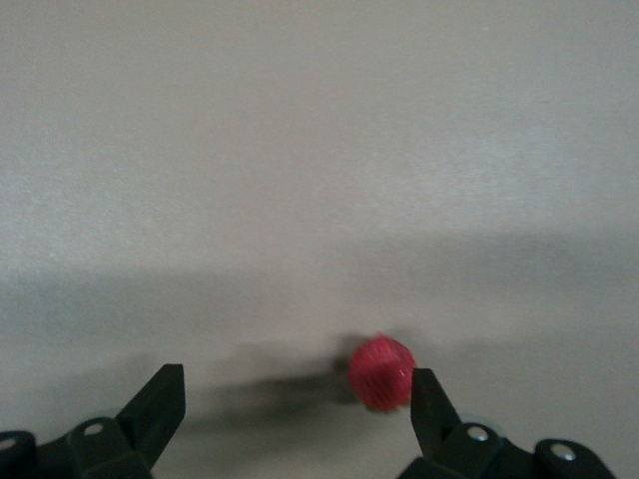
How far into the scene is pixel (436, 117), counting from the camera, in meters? That's 0.192 meters.
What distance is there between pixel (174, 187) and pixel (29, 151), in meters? Estimated: 0.068 meters.
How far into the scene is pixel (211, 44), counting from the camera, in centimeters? Roughly 18.4 centimeters from the viewpoint.
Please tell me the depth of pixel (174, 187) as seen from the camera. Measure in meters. Approximately 0.183 meters.
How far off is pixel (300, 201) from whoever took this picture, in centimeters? 18.7 centimeters from the camera.
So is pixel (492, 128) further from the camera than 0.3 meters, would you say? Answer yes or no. No
